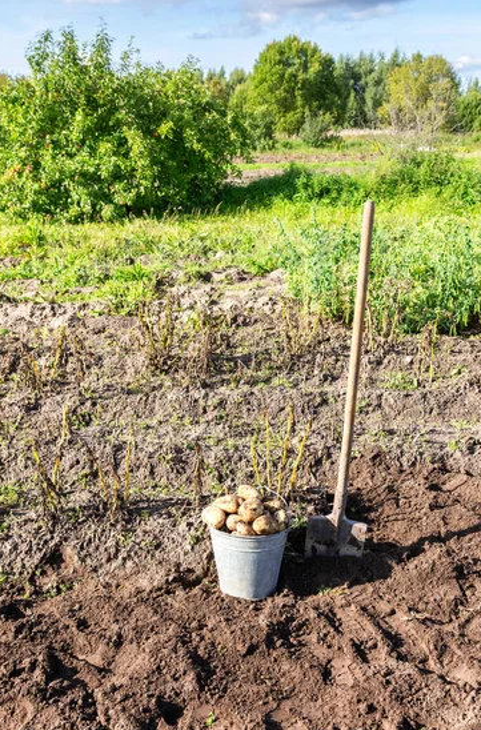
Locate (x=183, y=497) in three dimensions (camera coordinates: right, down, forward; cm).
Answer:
(-31, 71, 396)

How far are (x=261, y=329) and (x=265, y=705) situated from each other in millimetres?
3693

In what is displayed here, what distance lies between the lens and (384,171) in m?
14.0

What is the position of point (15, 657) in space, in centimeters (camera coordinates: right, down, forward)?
(-89, 116, 294)

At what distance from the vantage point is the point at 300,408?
4.83 meters

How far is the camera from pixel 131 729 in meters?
2.56

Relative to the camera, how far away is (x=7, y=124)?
11602 mm

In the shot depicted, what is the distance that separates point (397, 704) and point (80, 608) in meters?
1.41

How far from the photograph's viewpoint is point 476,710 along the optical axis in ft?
8.80

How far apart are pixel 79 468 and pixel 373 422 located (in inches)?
73.3

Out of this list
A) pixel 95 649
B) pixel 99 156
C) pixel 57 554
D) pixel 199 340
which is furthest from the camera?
pixel 99 156

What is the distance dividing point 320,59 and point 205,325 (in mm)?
37904

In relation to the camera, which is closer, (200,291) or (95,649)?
(95,649)

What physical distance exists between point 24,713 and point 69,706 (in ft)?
0.53

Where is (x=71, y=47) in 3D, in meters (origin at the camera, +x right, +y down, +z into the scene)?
(-2.65, -4.97, 11.44)

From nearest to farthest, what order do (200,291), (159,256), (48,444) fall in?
(48,444) < (200,291) < (159,256)

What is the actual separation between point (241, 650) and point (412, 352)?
10.5 feet

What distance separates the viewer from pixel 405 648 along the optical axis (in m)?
3.04

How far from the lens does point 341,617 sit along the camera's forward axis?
3190 mm

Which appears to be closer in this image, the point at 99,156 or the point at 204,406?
the point at 204,406

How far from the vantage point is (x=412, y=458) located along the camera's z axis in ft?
14.3

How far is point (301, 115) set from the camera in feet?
117

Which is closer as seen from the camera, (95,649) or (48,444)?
(95,649)
